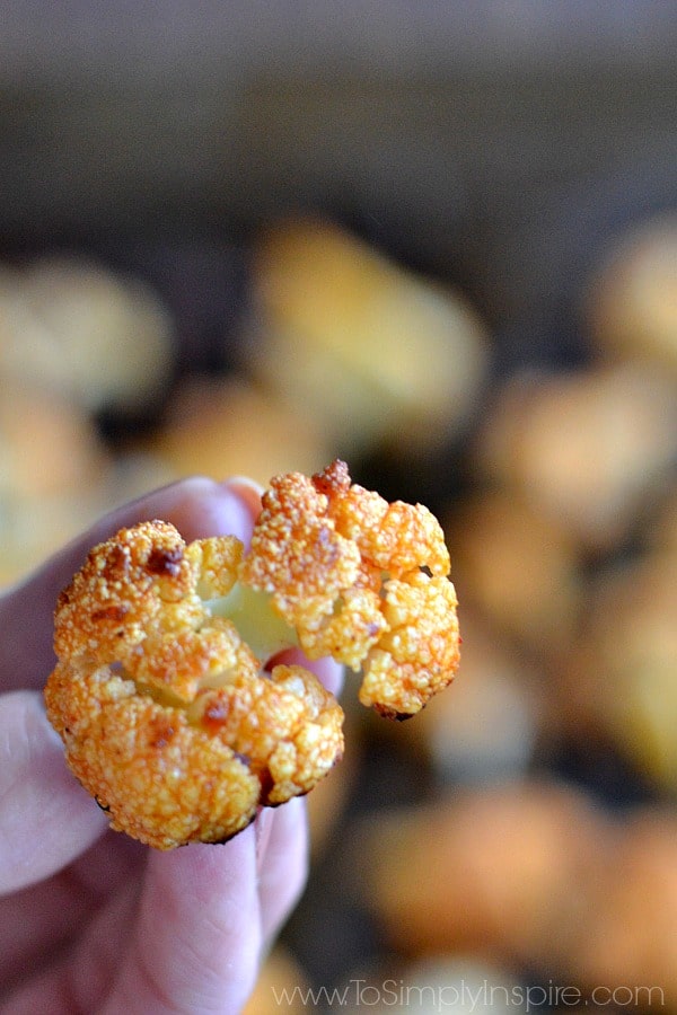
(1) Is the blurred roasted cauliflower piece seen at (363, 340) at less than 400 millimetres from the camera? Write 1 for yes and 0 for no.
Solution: 1
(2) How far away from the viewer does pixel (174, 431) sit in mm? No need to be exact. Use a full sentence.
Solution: In camera coordinates, pixel (174, 431) has a depth of 236 millimetres.
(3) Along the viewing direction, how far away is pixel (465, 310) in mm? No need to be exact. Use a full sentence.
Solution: The z-distance from the camera to pixel (465, 310) is 253 millimetres.
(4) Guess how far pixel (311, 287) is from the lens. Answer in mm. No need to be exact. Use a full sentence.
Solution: The range from the camera to pixel (311, 287) is 248 millimetres.
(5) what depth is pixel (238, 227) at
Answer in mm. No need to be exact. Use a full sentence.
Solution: Seen from the camera, pixel (238, 227) lies at a depth of 256 millimetres.
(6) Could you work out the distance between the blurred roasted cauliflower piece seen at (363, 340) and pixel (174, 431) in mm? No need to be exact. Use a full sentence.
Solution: Going straight from the blurred roasted cauliflower piece seen at (363, 340) to pixel (174, 431) covers 36 millimetres.
